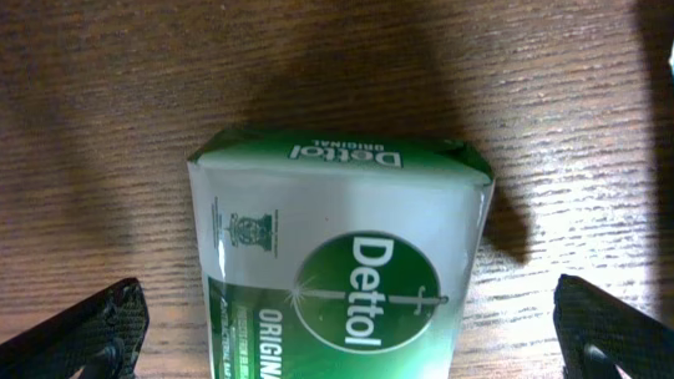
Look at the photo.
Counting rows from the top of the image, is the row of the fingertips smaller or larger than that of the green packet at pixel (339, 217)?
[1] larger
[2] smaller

1

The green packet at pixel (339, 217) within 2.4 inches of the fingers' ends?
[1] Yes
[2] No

1

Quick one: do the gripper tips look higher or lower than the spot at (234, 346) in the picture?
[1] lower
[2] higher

2

